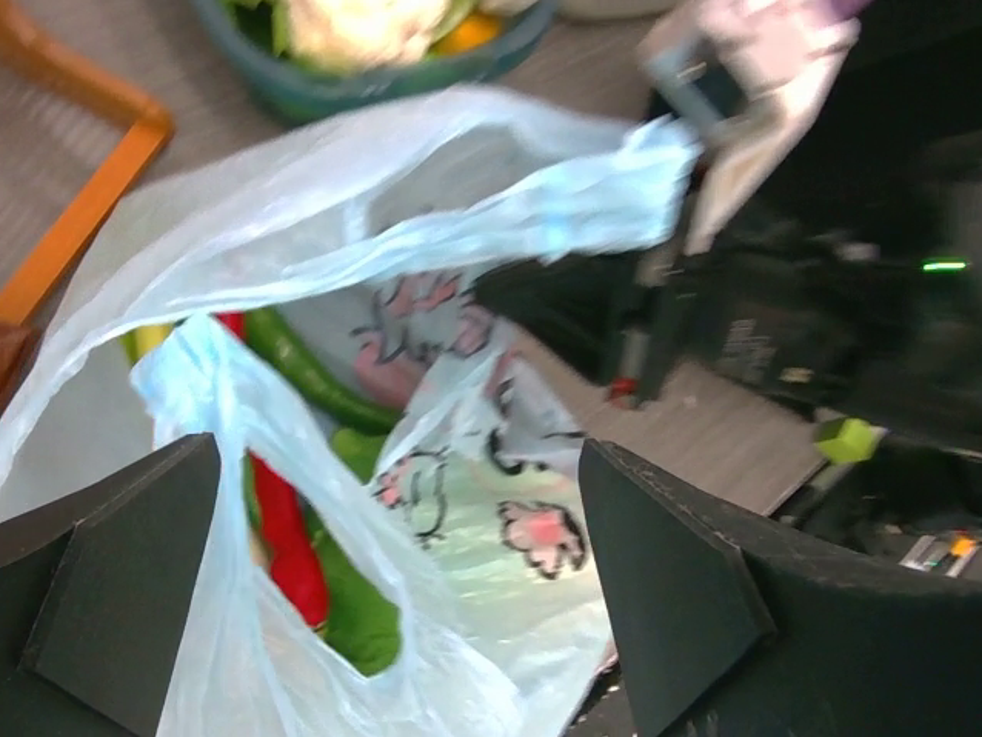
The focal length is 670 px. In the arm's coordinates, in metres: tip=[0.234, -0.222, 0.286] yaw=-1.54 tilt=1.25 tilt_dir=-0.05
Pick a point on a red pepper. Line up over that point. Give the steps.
Red pepper: pixel (293, 568)
Where the gripper would land: (337, 515)
Error right in the picture ≈ -0.006 m
Error up in the picture ≈ -0.010 m
Picture right, in the arm's axes = (cos(yaw), sin(yaw)) = (cos(-1.54), sin(-1.54)) = (0.031, -1.000)
Picture up, in the arm's axes = (-sin(yaw), cos(yaw)) = (1.000, 0.031)
Move = error right × picture right + error up × picture up = -0.006 × (0.031, -1.000) + (-0.010) × (1.000, 0.031) = (-0.010, 0.006) m
New position = tip + move = (0.234, -0.222) + (-0.010, 0.006) = (0.224, -0.216) m
Length of the move = √((-0.010)² + 0.006²) = 0.012 m
Lined up to begin with (within 0.02 m)? 0.012 < 0.02, so yes
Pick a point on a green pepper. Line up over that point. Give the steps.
Green pepper: pixel (271, 337)
Where the gripper would land: (337, 515)
Error right in the picture ≈ -0.024 m
Error up in the picture ≈ 0.126 m
Picture right, in the arm's axes = (cos(yaw), sin(yaw)) = (cos(-1.54), sin(-1.54)) = (0.031, -1.000)
Picture up, in the arm's axes = (-sin(yaw), cos(yaw)) = (1.000, 0.031)
Move = error right × picture right + error up × picture up = -0.024 × (0.031, -1.000) + 0.126 × (1.000, 0.031) = (0.125, 0.028) m
New position = tip + move = (0.234, -0.222) + (0.125, 0.028) = (0.359, -0.194) m
Length of the move = √(0.125² + 0.028²) = 0.128 m
Lined up to begin with (within 0.02 m)? 0.128 ≥ 0.02, so no
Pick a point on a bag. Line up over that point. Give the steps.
Bag: pixel (285, 226)
Where the gripper would land: (337, 515)
Error right in the picture ≈ -0.027 m
Error up in the picture ≈ 0.074 m
Picture right, in the arm's axes = (cos(yaw), sin(yaw)) = (cos(-1.54), sin(-1.54)) = (0.031, -1.000)
Picture up, in the arm's axes = (-sin(yaw), cos(yaw)) = (1.000, 0.031)
Move = error right × picture right + error up × picture up = -0.027 × (0.031, -1.000) + 0.074 × (1.000, 0.031) = (0.073, 0.029) m
New position = tip + move = (0.234, -0.222) + (0.073, 0.029) = (0.307, -0.193) m
Length of the move = √(0.073² + 0.029²) = 0.079 m
Lined up to begin with (within 0.02 m)? 0.079 ≥ 0.02, so no
